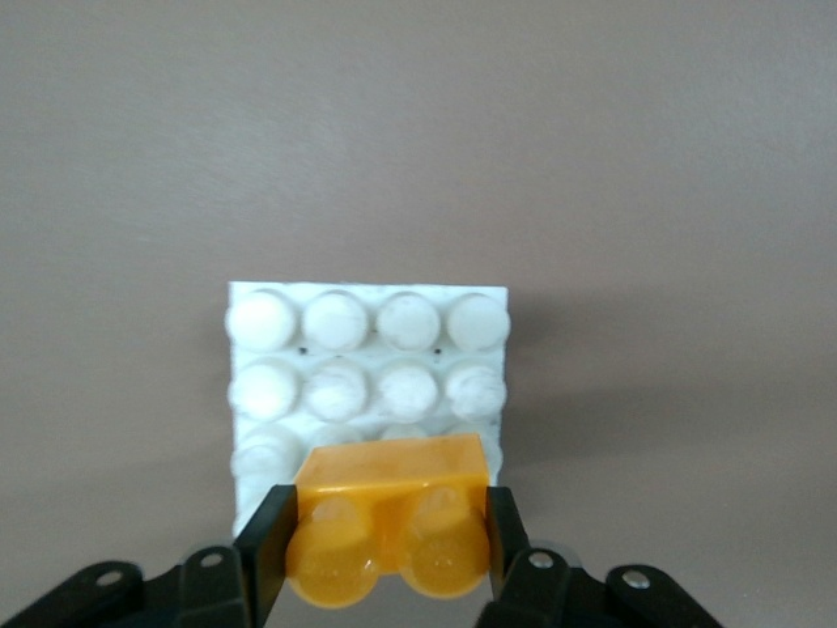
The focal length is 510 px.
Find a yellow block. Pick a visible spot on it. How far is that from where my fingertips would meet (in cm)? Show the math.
Where the fingertips would meet: pixel (390, 511), depth ≈ 16.4 cm
Yellow block: pixel (387, 506), depth ≈ 15.1 cm
Forward = object depth − fingertip depth = 15.1 − 16.4 = -1.3 cm
Right of the fingertips ≈ 0.0 cm
Down from the fingertips ≈ -0.6 cm
Total distance = √(forward² + right² + down²) = √((-1.3)² + 0.0² + (-0.6)²) = 1.4 cm
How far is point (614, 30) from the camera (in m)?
0.232
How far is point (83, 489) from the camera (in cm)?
24.2
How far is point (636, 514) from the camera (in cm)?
27.7
